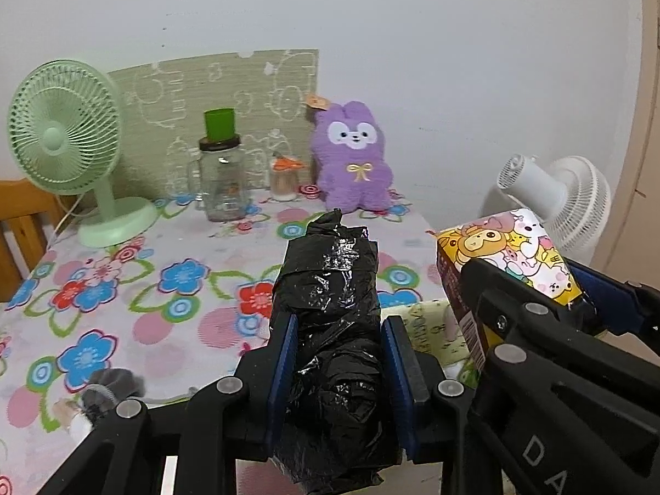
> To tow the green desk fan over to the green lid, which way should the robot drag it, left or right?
right
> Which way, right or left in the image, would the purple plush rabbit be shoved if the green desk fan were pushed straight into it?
right
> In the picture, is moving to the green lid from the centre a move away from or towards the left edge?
towards
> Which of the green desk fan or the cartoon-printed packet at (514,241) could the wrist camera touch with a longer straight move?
the green desk fan
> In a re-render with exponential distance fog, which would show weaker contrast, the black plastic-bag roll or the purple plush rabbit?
the purple plush rabbit
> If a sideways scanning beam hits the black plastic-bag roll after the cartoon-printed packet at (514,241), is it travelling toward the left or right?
left
